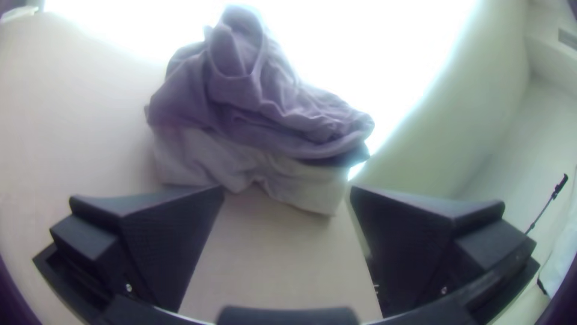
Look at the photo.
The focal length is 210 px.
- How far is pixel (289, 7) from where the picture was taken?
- 562 mm.
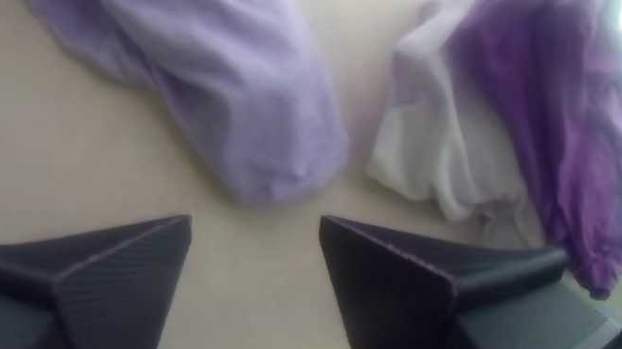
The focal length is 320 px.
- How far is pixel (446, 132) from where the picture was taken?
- 202 mm.
